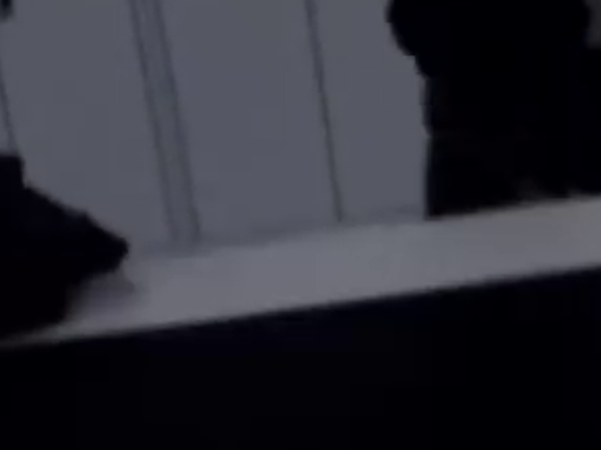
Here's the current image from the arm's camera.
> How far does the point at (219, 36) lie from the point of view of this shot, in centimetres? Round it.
It's about 324 centimetres away.
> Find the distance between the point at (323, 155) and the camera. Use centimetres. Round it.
Estimated at 338 centimetres.
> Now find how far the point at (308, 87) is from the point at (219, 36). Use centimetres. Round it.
They're about 30 centimetres apart.
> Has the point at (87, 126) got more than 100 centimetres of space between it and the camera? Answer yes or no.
Yes
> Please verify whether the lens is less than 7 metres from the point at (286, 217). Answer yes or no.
Yes
